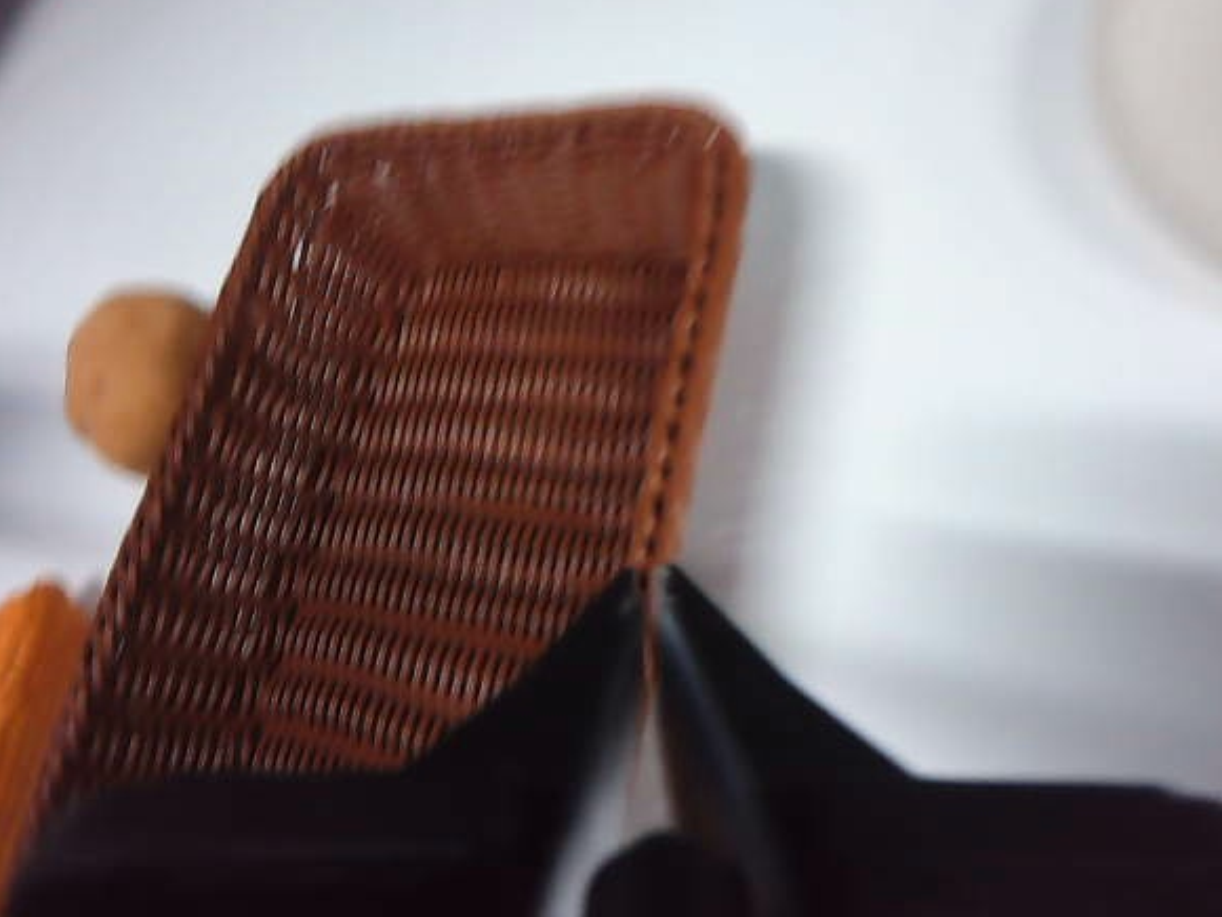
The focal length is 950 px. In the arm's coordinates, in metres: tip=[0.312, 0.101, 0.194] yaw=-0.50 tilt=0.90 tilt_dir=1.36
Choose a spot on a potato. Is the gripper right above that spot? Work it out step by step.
Potato: pixel (137, 375)
Where the gripper would land: (840, 753)
Gap right in the picture ≈ -0.234 m
Gap up in the picture ≈ 0.132 m
Picture right, in the arm's axes = (cos(yaw), sin(yaw)) = (cos(-0.50), sin(-0.50)) = (0.878, -0.479)
Picture up, in the arm's axes = (-sin(yaw), cos(yaw)) = (0.479, 0.878)
Move = gap right × picture right + gap up × picture up = -0.234 × (0.878, -0.479) + 0.132 × (0.479, 0.878) = (-0.142, 0.228) m
Goal = tip + move = (0.312, 0.101) + (-0.142, 0.228) = (0.170, 0.329) m
Length of the move = √((-0.142)² + 0.228²) = 0.269 m
Lined up (within 0.02 m)? 0.269 ≥ 0.02, so no
